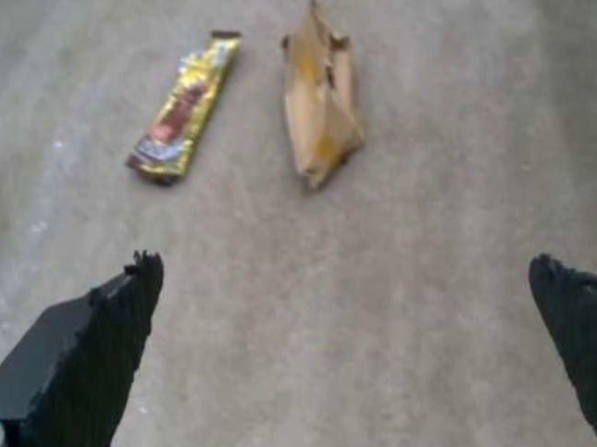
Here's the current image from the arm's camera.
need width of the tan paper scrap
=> The true width of the tan paper scrap is 4 inches.
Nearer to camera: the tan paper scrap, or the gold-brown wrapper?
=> In the comparison between the tan paper scrap and the gold-brown wrapper, the closer to the camera is the tan paper scrap.
